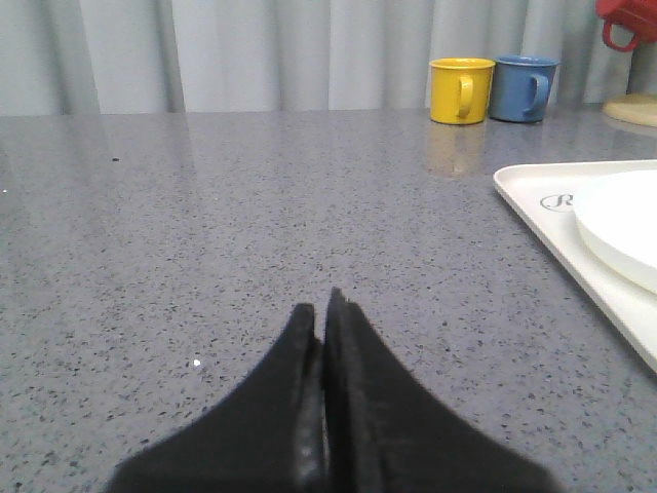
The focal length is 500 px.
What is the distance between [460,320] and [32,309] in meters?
0.225

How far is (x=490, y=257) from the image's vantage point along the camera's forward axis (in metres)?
0.314

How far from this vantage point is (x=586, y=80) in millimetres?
714

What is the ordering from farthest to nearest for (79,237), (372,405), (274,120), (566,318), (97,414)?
(274,120), (79,237), (566,318), (97,414), (372,405)

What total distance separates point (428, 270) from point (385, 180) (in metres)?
0.160

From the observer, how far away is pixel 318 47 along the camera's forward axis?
68.3 cm

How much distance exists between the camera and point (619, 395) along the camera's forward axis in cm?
20.7

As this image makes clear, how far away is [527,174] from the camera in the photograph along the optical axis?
0.428 metres

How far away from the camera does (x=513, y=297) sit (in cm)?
27.3

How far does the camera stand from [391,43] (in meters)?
0.685

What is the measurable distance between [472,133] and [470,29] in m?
0.177

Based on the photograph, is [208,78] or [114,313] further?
[208,78]

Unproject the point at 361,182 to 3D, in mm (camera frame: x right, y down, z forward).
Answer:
(28, -36, 441)

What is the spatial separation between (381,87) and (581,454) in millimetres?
587

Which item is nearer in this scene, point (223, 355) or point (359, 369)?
point (359, 369)

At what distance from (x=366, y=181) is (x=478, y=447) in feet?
1.264

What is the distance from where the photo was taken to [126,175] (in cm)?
46.8

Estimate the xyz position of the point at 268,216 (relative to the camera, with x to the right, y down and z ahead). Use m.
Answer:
(-0.046, -0.006, 0.377)

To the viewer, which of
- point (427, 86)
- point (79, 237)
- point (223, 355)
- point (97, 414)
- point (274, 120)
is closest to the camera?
point (97, 414)

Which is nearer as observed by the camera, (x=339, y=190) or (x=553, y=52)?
(x=339, y=190)

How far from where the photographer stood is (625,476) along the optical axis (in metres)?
0.173

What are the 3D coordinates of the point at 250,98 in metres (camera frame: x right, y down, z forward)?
(-0.108, -0.173, 0.695)
